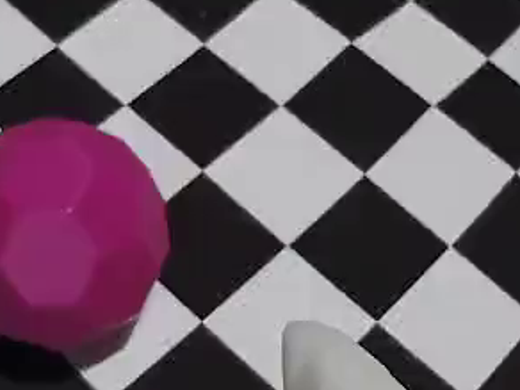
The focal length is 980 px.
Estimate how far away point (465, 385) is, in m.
0.149
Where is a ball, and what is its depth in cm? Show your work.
Position in the image: (54, 218)
Edges: (23, 341), (85, 126)
Size in the image = sqrt((85 - 23)^2 + (341 - 126)^2) = 224 px
Actual size ≈ 3.2 cm
Depth = focal length * actual size / size in the image = 980 * 3.2 / 224 = 14.0 cm
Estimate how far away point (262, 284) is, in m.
0.159
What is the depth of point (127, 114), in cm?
17.7
